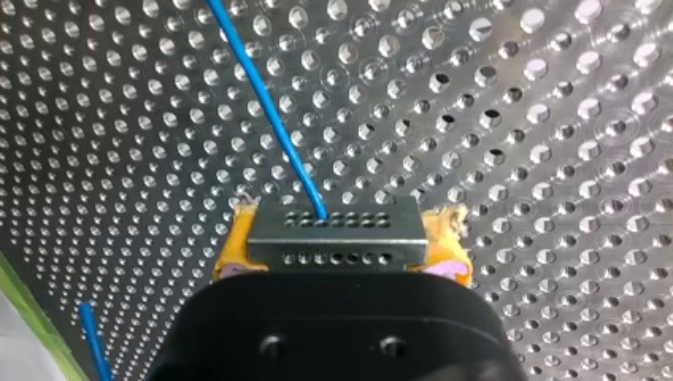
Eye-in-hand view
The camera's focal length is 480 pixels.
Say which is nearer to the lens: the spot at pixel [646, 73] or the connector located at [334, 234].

connector located at [334, 234]

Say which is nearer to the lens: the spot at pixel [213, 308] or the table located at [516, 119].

spot at pixel [213, 308]

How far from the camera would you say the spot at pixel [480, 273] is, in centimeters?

26.9

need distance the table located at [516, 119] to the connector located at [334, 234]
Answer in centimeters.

14.0

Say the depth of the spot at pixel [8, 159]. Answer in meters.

0.363

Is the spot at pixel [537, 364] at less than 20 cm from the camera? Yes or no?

No

